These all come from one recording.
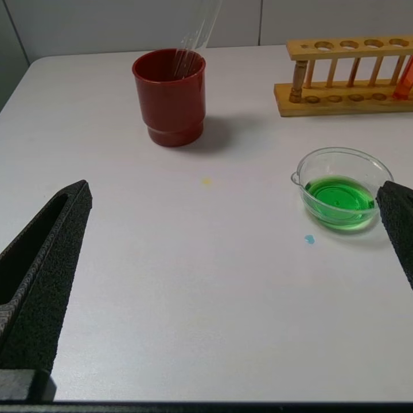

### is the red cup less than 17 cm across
Yep

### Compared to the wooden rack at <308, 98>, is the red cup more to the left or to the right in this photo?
Left

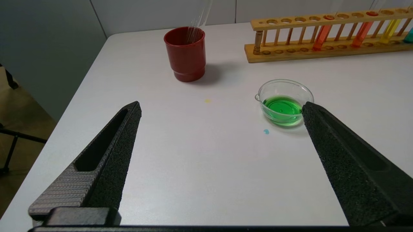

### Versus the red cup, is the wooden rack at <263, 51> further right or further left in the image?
Right

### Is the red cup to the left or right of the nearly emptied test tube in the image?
Left

